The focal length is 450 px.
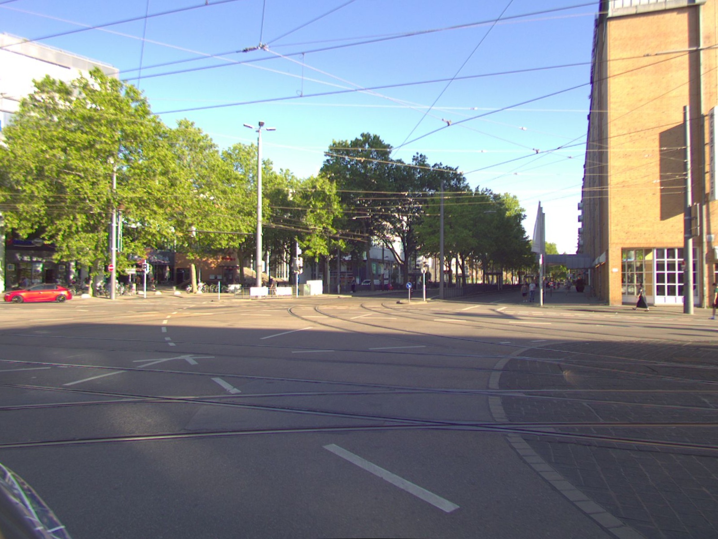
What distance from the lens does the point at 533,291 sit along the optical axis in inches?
1482

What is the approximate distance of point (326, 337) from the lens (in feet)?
41.2

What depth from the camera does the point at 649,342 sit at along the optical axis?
11.8m

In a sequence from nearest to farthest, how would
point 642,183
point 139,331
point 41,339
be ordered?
point 41,339 → point 139,331 → point 642,183

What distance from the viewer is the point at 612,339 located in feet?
40.4

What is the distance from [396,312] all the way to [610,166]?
18683 mm

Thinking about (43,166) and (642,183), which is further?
(43,166)

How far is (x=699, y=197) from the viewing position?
2818cm

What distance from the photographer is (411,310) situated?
83.7ft

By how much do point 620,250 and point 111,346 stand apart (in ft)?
98.8

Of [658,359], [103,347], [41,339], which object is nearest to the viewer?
[658,359]

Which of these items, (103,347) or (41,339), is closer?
(103,347)

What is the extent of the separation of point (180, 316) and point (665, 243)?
1164 inches

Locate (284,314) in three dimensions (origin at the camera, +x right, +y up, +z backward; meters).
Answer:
(-3.60, -2.11, -21.99)

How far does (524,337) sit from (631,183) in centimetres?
2299

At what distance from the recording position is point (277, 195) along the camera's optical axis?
62.3 m

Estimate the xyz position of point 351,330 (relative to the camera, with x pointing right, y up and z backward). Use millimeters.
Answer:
(-217, -1898, -14293)

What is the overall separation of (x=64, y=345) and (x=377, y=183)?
5018 centimetres

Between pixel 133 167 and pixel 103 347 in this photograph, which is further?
pixel 133 167

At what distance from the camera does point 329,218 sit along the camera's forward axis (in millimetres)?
45703

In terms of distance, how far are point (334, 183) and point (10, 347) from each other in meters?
38.3

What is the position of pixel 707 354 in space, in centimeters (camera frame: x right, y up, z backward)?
(779, -184, -976)

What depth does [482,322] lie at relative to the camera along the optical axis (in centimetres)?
1786
